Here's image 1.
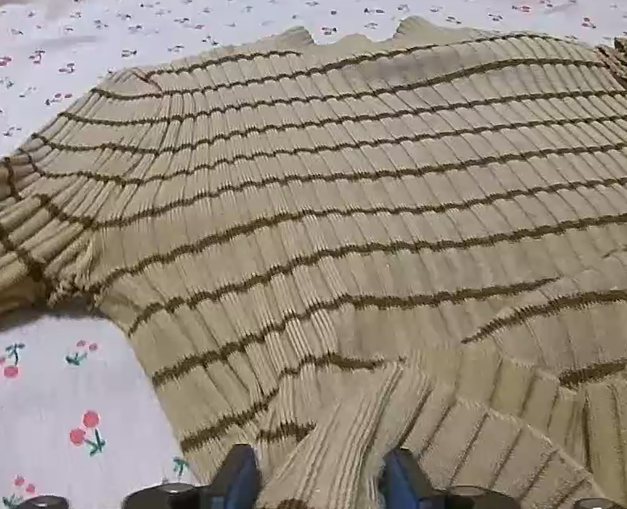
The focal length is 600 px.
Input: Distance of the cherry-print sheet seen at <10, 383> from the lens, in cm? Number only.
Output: 20.8
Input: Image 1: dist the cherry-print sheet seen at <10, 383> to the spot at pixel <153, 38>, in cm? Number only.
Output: 31.8
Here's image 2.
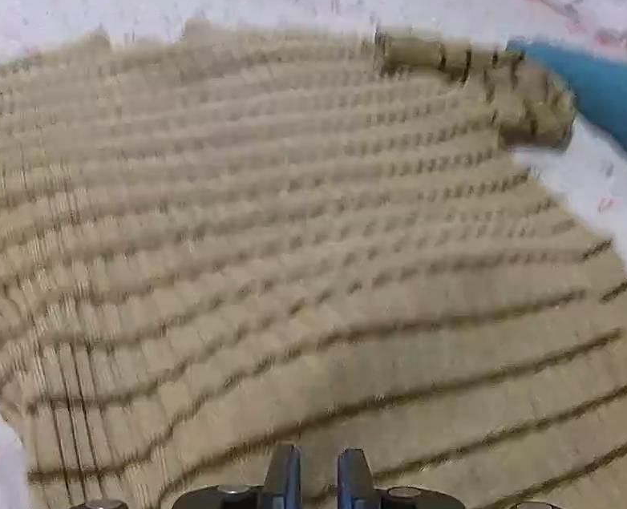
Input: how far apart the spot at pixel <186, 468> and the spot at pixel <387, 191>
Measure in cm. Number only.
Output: 21.5
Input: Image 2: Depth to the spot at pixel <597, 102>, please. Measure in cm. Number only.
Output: 49.9
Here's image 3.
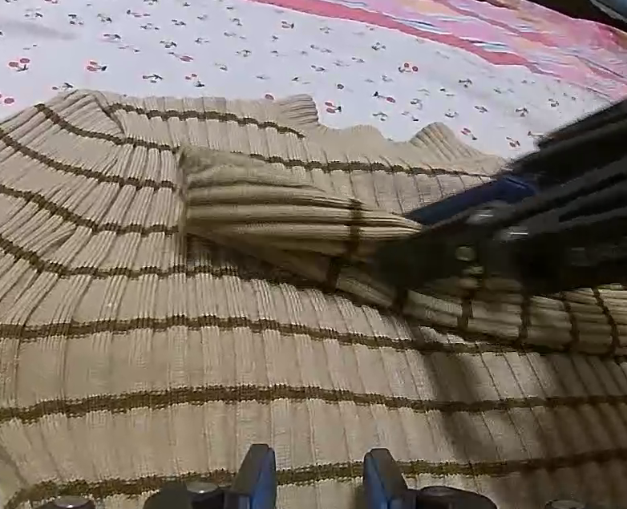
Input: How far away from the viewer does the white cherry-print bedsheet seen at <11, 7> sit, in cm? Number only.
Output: 36.9
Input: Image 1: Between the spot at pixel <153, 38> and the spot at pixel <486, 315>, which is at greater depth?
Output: spot at pixel <153, 38>
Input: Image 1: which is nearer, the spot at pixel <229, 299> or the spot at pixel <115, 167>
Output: spot at pixel <229, 299>
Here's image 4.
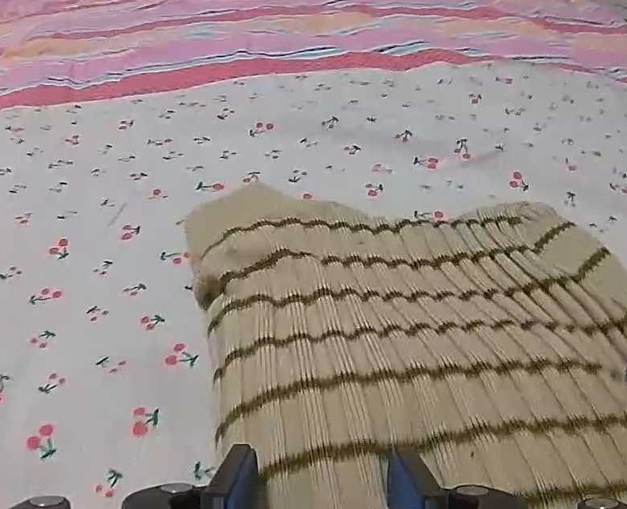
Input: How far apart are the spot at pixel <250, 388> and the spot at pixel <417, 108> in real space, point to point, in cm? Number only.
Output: 37.0
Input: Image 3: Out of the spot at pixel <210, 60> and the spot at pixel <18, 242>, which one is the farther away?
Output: spot at pixel <210, 60>
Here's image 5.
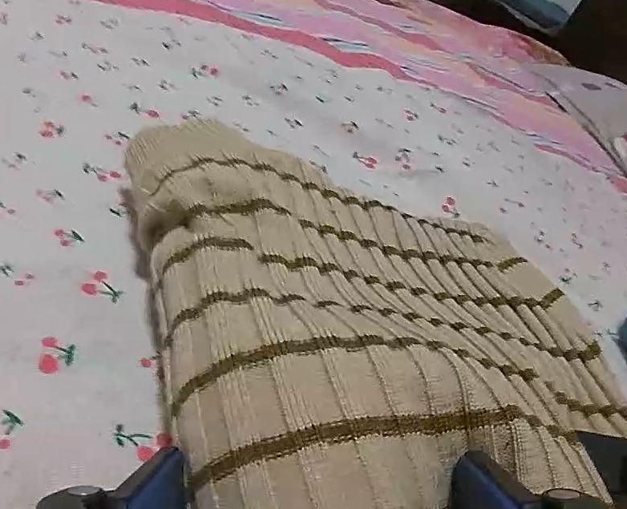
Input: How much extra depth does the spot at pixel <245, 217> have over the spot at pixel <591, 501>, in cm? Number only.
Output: 11.9
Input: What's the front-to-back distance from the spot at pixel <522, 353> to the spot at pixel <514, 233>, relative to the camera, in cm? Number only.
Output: 22.0
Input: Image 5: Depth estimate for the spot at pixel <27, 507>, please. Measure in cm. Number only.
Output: 13.5
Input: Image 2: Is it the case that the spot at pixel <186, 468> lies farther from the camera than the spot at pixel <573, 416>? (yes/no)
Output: no
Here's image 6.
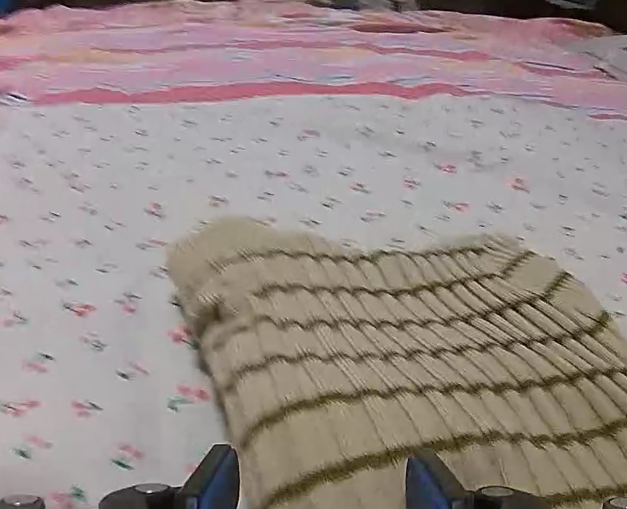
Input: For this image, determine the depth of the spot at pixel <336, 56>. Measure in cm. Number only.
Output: 80.2
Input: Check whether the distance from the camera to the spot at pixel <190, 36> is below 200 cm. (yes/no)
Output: yes
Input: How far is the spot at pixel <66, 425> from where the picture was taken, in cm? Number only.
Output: 23.9
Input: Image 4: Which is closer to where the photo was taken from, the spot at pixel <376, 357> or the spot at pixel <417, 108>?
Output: spot at pixel <376, 357>
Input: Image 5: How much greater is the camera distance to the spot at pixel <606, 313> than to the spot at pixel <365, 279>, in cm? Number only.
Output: 19.5
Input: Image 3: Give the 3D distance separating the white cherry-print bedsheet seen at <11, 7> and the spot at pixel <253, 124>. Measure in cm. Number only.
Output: 23.2
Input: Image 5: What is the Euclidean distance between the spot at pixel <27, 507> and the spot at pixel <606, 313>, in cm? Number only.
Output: 40.3
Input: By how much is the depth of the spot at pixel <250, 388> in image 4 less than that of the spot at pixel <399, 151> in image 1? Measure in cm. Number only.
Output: 11.3
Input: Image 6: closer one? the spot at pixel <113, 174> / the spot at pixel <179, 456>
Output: spot at pixel <179, 456>
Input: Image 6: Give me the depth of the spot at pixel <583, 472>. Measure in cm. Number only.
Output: 19.2
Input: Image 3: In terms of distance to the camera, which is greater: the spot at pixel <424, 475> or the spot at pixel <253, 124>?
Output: spot at pixel <253, 124>
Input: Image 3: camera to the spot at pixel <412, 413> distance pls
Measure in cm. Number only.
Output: 19.7
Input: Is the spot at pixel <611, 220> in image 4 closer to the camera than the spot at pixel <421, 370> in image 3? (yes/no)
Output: no
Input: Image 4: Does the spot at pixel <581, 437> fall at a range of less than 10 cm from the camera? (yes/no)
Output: no
